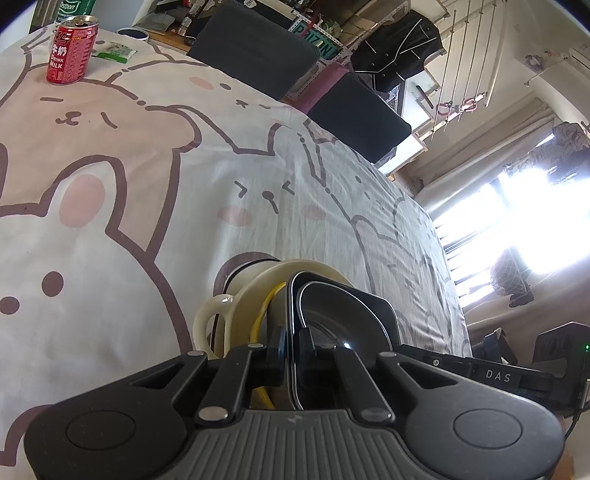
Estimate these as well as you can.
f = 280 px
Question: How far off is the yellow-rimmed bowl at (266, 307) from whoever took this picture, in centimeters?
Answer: 20 centimeters

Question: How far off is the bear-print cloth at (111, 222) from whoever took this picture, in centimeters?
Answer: 21 centimeters

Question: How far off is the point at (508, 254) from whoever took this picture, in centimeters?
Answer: 149 centimeters

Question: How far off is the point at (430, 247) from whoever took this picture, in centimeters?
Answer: 71 centimeters

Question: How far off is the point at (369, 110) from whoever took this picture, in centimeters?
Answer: 94 centimeters

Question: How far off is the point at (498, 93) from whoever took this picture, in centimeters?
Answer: 185 centimeters

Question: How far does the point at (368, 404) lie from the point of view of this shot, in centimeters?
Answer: 6 centimeters

